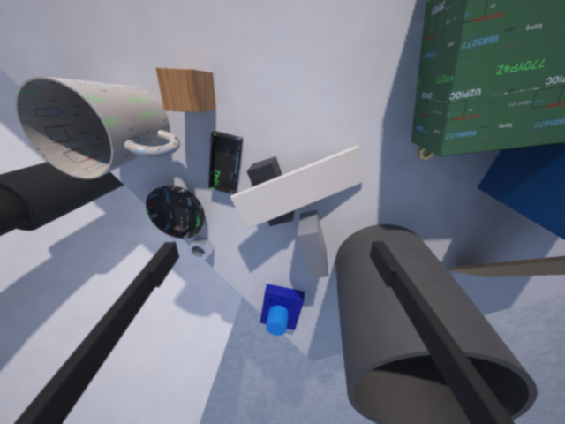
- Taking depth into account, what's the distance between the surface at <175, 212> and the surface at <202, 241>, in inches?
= 2.2
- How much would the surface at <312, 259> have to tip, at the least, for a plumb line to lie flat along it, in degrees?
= 90
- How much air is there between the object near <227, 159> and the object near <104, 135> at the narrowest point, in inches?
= 1.3
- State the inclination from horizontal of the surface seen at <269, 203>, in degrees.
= 19
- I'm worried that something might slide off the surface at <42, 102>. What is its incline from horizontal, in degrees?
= 87
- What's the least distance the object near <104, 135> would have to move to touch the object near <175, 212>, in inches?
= 1.7
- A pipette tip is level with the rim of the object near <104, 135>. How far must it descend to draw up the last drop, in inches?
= 3.6
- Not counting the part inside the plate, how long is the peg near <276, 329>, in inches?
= 1.2
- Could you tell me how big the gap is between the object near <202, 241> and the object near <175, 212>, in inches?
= 0.3
